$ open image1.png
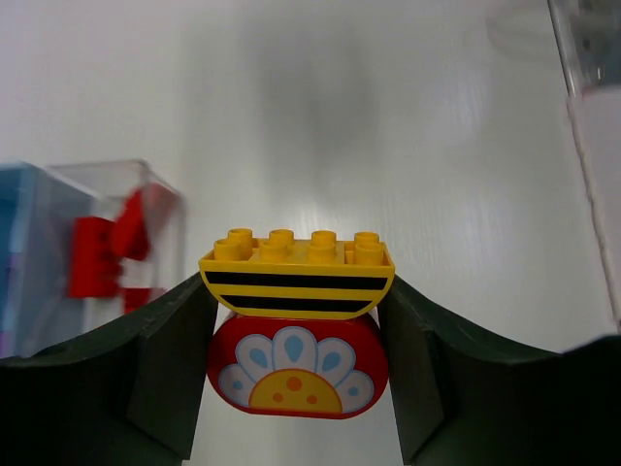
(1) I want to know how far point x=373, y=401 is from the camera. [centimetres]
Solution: approx. 12.6 cm
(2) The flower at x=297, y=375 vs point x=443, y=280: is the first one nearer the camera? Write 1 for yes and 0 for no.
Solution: 1
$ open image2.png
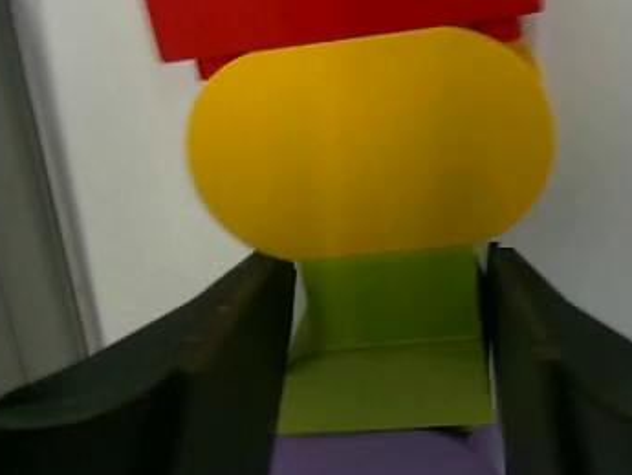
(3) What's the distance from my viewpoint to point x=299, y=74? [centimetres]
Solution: approx. 11.6 cm
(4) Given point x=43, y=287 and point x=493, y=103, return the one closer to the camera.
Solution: point x=493, y=103
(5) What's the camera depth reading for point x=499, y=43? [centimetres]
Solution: approx. 10.9 cm
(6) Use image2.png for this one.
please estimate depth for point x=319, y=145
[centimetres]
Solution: approx. 12.0 cm
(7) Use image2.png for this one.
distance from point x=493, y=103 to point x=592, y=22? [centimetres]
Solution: approx. 3.4 cm
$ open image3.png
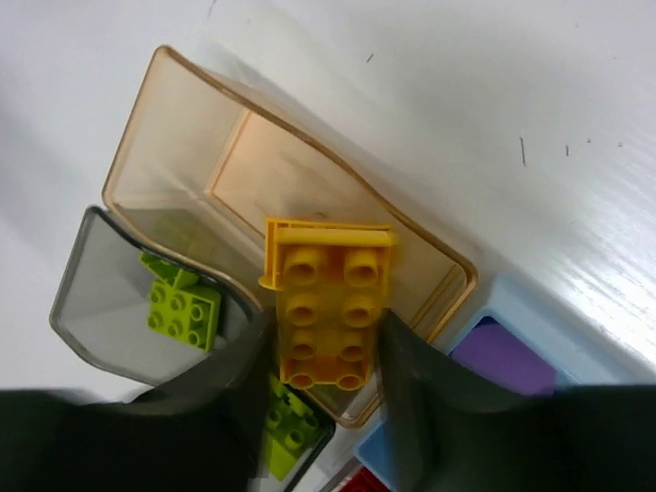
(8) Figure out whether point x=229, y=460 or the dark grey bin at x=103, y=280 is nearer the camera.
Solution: point x=229, y=460
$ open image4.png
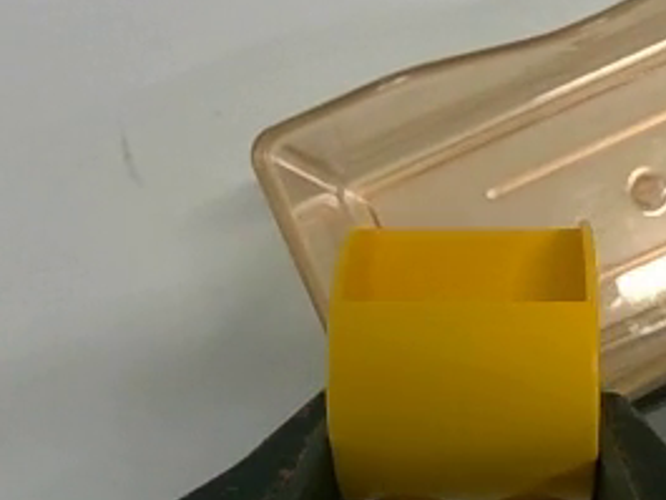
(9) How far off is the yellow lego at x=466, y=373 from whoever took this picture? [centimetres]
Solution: approx. 11.5 cm
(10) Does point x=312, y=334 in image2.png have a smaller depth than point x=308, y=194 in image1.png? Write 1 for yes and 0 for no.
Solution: 1
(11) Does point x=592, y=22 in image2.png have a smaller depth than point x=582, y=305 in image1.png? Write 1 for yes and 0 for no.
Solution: 1
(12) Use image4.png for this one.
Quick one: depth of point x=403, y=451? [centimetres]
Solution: approx. 11.6 cm
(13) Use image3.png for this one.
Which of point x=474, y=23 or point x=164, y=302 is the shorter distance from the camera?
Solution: point x=474, y=23
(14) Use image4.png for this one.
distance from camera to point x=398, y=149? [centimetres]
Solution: approx. 25.6 cm
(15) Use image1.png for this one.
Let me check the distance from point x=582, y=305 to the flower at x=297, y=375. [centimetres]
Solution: approx. 26.1 cm
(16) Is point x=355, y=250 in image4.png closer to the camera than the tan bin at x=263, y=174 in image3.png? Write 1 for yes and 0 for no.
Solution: 1
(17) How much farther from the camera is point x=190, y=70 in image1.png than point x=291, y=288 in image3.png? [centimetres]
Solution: 23.3 cm
